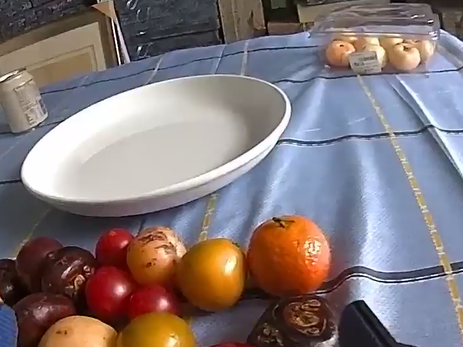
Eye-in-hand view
**Suppose a half-photo thumbnail must include the part of the bare white plate at x=158, y=146. Which half, left or right, should it show?**
Left

**To pass between the dark brown fruit at x=296, y=332 and the dark purple-brown fruit at x=70, y=266 without going around either, which side of the dark brown fruit at x=296, y=332 should the fingers skim past, left or right?**
Left

**A vertical partition drawn in the image halfway between the yellow fruit at x=212, y=272 and the dark brown fruit at x=296, y=332 splits the picture in two. Which part holds the yellow fruit at x=212, y=272: right or left?**
Left

**Suppose the image were accidentally flipped left-to-right. On which side of centre would the dark purple-brown fruit at x=70, y=266 then be, right or left?**
Right

**When adding a border on one side to centre the bare white plate at x=158, y=146, which side gets the border, left or right?**
Left

